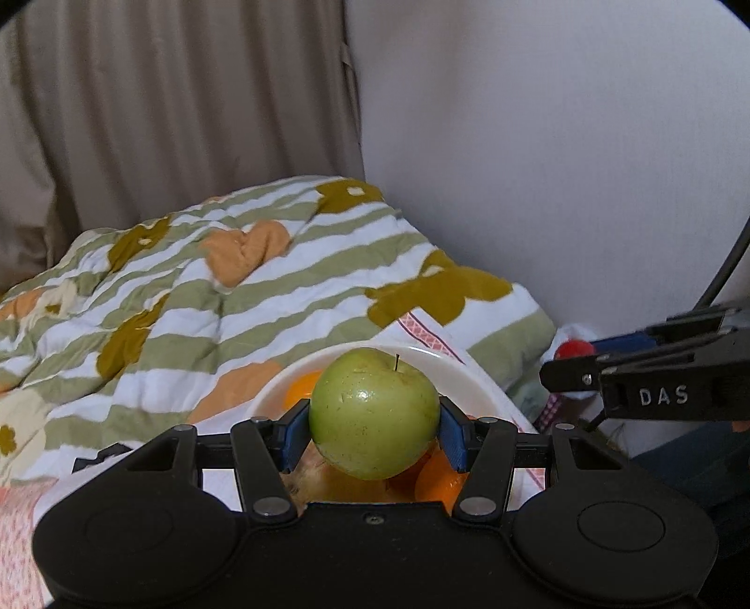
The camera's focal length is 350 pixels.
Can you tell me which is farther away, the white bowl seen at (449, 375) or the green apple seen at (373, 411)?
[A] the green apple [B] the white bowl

B

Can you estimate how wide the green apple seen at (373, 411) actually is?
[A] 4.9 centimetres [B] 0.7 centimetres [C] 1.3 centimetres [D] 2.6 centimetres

A

